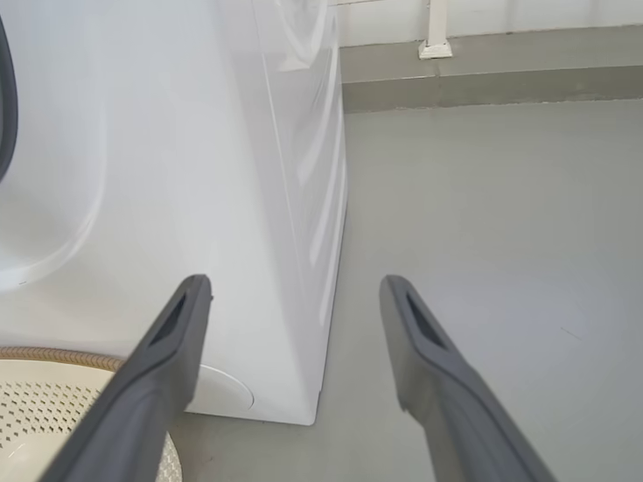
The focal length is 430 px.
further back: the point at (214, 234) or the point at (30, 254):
point at (30, 254)
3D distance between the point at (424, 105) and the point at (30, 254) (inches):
31
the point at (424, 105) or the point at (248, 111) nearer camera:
point at (248, 111)
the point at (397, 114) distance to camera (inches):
35
